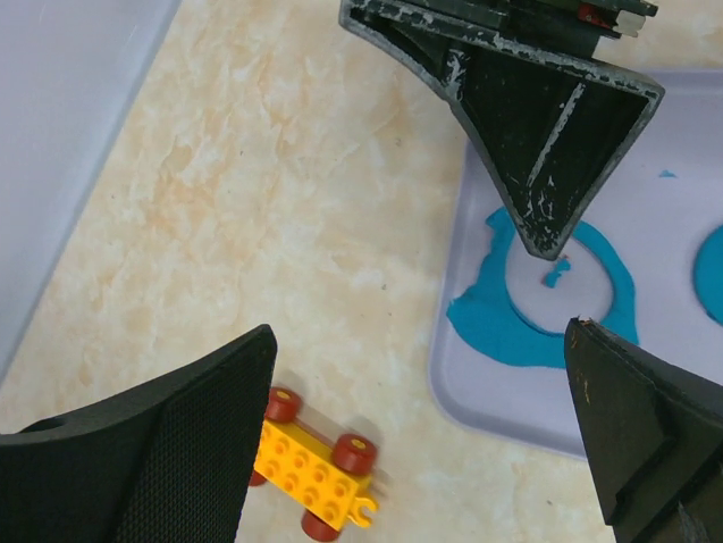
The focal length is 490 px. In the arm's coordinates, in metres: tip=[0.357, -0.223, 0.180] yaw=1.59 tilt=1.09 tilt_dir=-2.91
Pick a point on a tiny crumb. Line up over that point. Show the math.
Tiny crumb: pixel (666, 174)
Going straight down, the gripper lands at: (524, 347)
Offset right in the picture ≈ 0.085 m
Offset up in the picture ≈ 0.096 m
Picture right, in the arm's axes = (cos(yaw), sin(yaw)) = (cos(1.59), sin(1.59)) = (-0.019, 1.000)
Picture up, in the arm's axes = (-sin(yaw), cos(yaw)) = (-1.000, -0.019)
Move = offset right · picture right + offset up · picture up = 0.085 · (-0.019, 1.000) + 0.096 · (-1.000, -0.019) = (-0.098, 0.083) m
Target = tip + move = (0.357, -0.223) + (-0.098, 0.083) = (0.259, -0.140) m
Distance to move = √((-0.098)² + 0.083²) = 0.128 m
Lined up already (within 0.02 m)? 0.128 ≥ 0.02, so no
